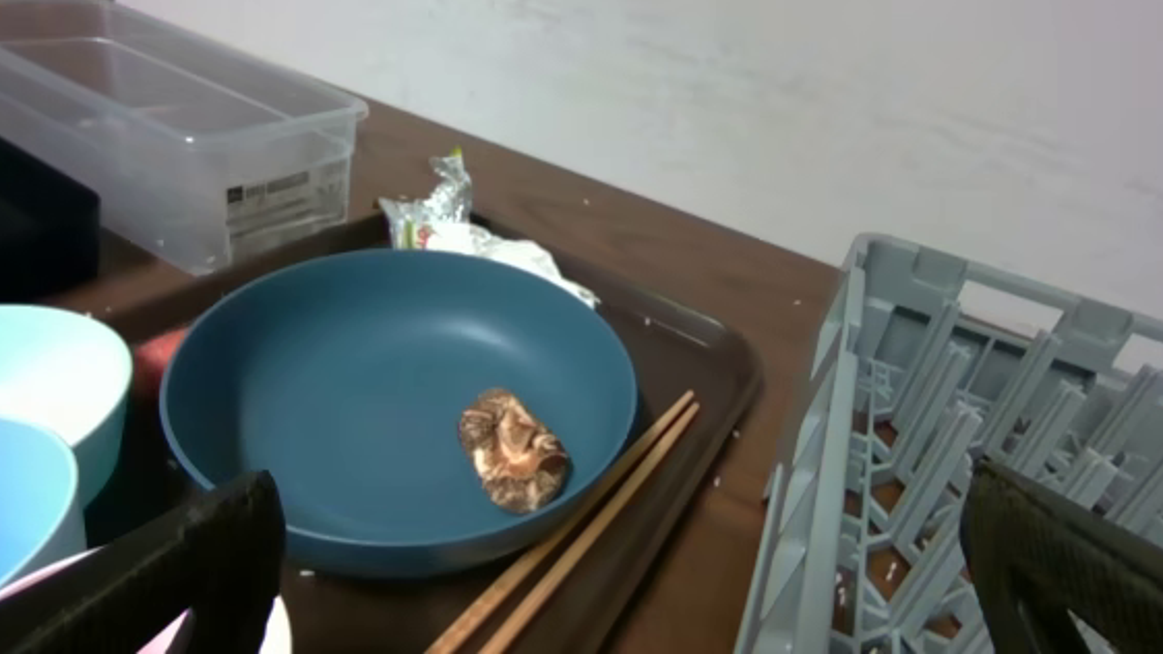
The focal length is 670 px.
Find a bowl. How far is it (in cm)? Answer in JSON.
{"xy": [330, 371], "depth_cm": 34.7}
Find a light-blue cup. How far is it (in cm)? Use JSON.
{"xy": [21, 474], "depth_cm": 19.6}
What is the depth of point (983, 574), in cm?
8.3
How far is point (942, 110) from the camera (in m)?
0.529
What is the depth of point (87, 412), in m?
0.270
